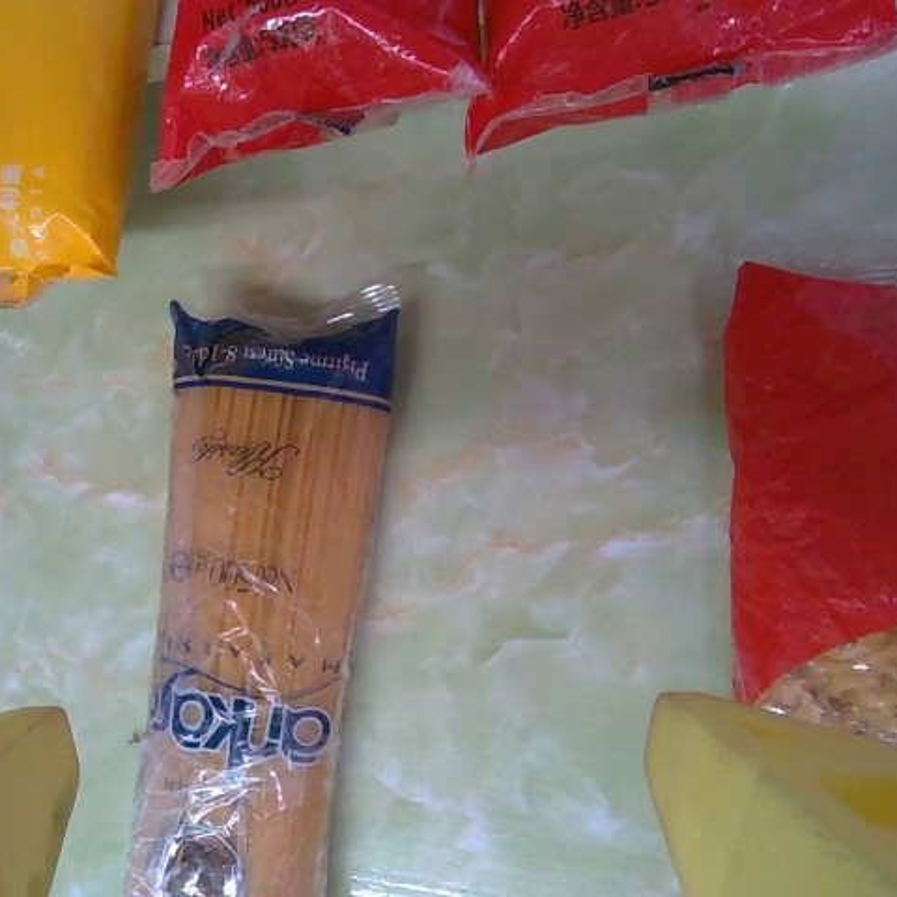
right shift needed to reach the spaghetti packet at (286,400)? No.
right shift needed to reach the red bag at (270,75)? No.
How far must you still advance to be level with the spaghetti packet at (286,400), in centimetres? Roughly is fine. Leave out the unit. 14
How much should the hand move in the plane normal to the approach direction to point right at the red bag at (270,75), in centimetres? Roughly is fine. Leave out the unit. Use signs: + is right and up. (-2, 8)
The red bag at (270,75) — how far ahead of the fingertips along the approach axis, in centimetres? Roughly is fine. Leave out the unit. 11
